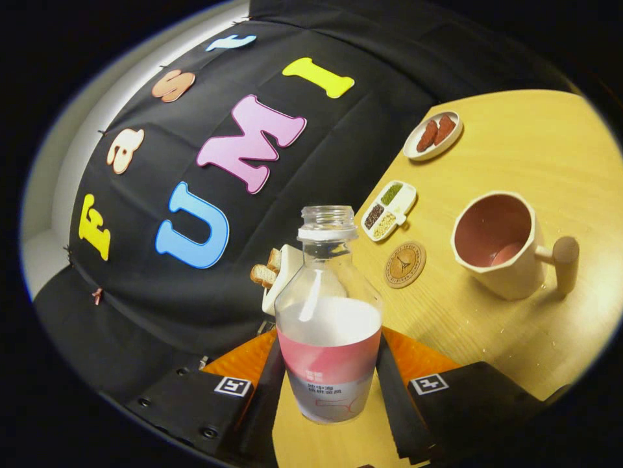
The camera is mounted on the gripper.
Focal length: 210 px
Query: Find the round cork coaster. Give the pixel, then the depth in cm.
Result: x=405, y=264, 35.6 centimetres
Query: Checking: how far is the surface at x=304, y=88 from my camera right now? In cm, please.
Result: 60.9 centimetres
